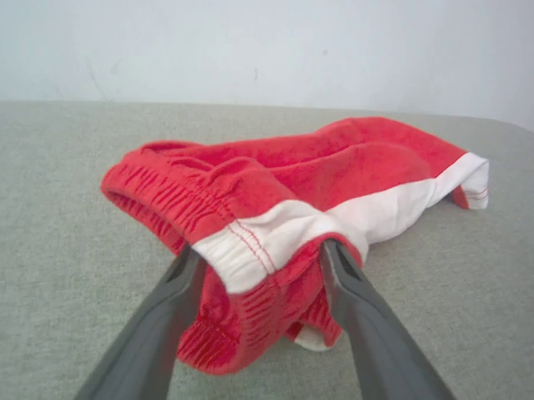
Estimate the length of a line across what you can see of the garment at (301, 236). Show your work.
True size ≈ 13.5 cm
Endpoints: (290, 136), (315, 350)
Size in pixels = √((315 − 290)² + (350 − 136)²) = 215 px
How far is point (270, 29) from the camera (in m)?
0.461
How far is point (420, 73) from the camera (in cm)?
58.4
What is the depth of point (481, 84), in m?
0.636
